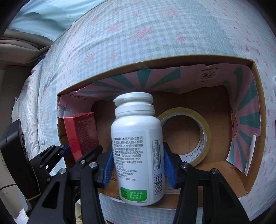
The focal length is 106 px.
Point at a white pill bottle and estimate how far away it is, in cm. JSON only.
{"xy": [138, 148], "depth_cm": 8.2}
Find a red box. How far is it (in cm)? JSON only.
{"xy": [81, 133], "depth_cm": 14.2}
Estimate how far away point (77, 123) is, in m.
0.137
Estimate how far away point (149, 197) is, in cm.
7.8
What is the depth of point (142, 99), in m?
0.093
